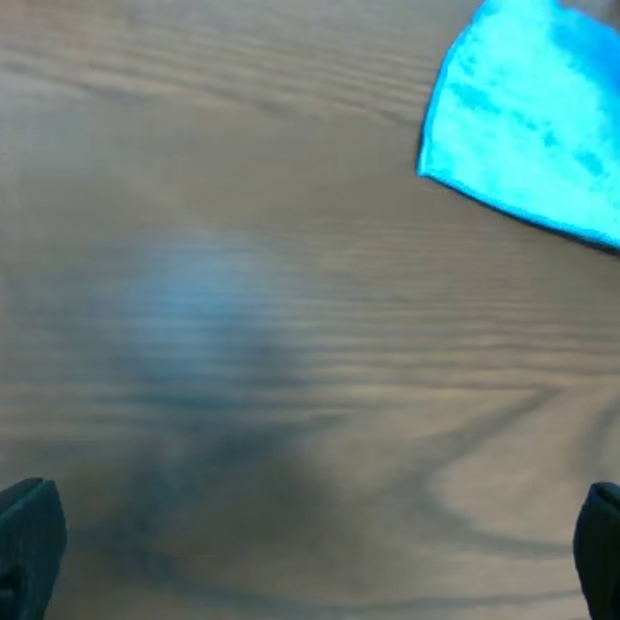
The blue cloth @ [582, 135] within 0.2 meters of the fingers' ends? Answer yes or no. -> no
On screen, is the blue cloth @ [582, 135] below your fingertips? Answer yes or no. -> no
